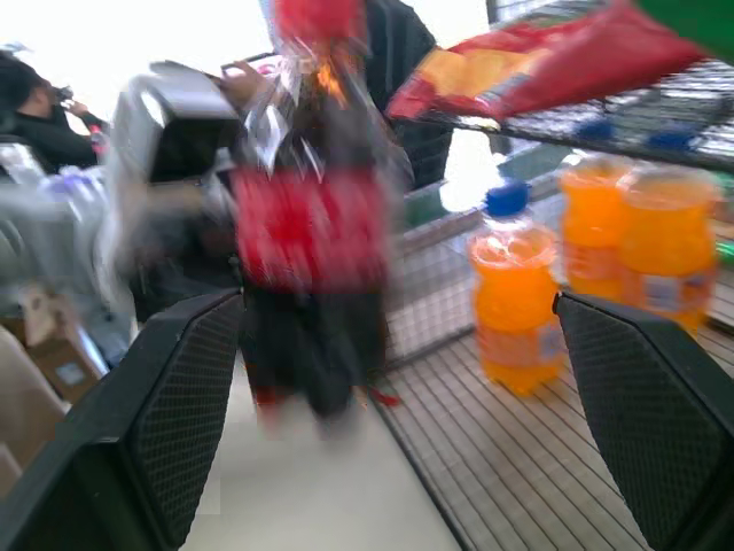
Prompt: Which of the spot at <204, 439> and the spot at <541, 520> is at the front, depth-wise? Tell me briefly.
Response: The closer one is the spot at <204, 439>.

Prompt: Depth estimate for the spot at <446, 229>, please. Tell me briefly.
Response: Approximately 53.7 cm.

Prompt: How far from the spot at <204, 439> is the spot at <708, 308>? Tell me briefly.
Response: About 39.3 cm, straight-line.

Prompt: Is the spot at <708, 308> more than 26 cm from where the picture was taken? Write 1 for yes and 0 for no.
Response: 1

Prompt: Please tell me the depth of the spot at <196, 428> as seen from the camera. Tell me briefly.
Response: About 7.2 cm.

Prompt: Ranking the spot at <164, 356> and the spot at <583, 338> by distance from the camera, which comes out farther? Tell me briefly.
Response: That would be the spot at <583, 338>.

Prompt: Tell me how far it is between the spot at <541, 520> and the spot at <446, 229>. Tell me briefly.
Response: I'd say 33.9 cm.

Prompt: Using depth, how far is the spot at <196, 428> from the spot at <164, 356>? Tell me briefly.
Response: Around 1.3 cm.

